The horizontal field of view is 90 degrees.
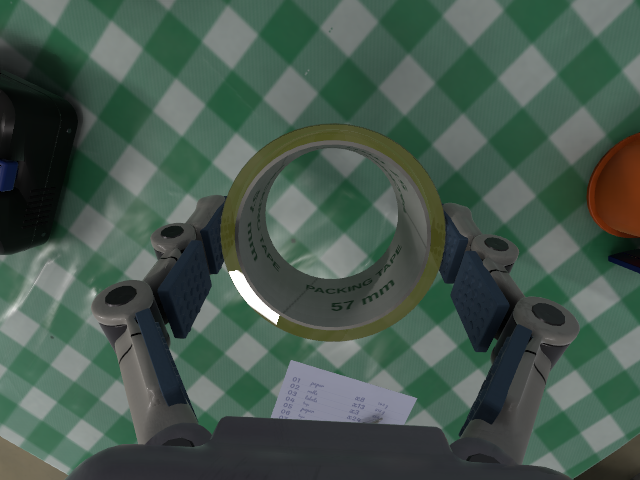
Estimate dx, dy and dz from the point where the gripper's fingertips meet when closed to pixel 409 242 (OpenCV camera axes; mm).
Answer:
(38, 6, 14)

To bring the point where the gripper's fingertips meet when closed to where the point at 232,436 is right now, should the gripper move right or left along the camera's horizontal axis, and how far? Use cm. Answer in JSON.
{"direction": "left", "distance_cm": 1.9}

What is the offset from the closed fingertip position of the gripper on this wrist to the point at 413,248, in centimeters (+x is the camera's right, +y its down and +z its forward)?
(3.8, 0.8, 0.7)

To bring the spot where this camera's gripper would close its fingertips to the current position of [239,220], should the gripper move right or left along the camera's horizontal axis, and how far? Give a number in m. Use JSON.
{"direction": "left", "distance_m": 0.037}

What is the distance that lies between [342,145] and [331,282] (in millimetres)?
89

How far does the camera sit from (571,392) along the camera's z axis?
29.5 cm

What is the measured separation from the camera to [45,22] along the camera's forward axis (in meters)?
0.23

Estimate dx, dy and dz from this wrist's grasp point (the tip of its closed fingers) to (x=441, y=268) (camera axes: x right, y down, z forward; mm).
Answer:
(45, 16, -7)

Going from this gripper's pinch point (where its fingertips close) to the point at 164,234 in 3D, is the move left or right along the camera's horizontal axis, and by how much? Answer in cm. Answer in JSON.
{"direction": "left", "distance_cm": 6.0}

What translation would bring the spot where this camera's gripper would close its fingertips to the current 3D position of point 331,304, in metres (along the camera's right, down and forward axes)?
(0.001, 0.037, 0.020)

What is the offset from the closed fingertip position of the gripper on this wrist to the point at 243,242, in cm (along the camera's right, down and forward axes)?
(-3.8, 0.5, -0.2)

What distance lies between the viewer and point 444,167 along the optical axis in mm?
248

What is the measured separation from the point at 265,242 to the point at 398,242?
0.07 m

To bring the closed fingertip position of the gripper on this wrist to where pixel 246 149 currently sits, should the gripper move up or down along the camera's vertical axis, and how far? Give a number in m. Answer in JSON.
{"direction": "up", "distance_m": 0.066}

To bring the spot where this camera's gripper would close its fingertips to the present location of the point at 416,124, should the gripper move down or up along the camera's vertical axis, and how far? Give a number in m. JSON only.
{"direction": "up", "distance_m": 0.082}

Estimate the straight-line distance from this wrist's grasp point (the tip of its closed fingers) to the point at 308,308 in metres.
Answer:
0.04

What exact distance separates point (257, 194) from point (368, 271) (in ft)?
0.26

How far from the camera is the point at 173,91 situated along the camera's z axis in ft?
0.79

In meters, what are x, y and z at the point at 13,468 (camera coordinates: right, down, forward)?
(-1.303, 0.972, 1.365)

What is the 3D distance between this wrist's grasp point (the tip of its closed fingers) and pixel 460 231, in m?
0.05
